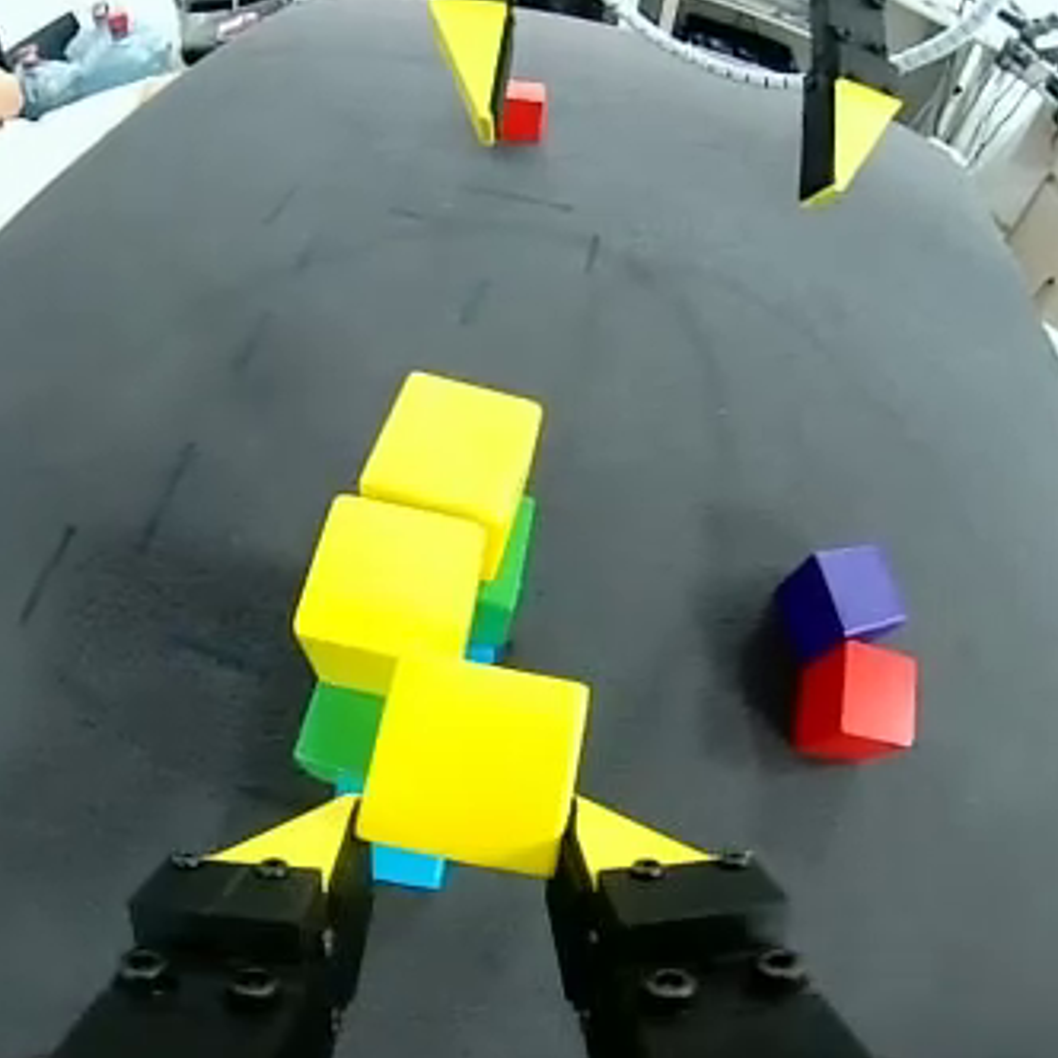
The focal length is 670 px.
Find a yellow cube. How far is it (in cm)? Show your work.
Position in the image: (479, 744)
Edge pixels: (378, 745), (572, 782)
Size in pixels = √((572 - 378)² + (782 - 745)²) = 197 px
Real size ≈ 3.0 cm
Distance from the camera = focal length × real size / size in pixels = 670 × 3.0 / 197 = 10.2 cm
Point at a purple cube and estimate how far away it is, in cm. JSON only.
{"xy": [842, 597], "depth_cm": 19.0}
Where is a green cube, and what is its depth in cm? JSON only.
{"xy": [339, 728], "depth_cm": 13.8}
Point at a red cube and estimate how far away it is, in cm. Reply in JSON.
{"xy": [855, 696], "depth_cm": 17.6}
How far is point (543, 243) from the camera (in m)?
0.30
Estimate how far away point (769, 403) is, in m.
0.27
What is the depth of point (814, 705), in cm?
19.2
